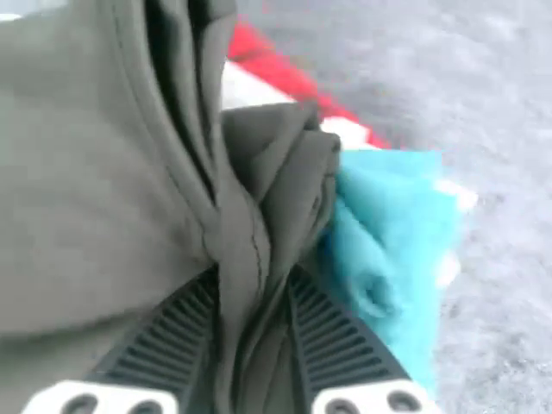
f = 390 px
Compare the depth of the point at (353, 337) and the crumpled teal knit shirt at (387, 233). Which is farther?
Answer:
crumpled teal knit shirt at (387, 233)
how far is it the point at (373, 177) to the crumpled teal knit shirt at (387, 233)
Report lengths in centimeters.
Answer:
1.9
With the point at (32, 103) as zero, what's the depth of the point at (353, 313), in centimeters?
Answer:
-4.2
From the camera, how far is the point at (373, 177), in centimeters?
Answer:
12.7
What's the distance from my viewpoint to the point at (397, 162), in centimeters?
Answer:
13.5
